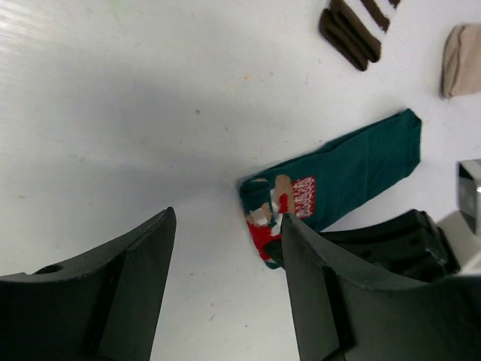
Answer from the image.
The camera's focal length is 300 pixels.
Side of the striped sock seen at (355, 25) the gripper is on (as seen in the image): left
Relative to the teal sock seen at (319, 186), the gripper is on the left.
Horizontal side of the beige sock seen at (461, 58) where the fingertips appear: left
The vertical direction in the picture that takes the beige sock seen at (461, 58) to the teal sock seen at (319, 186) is down.
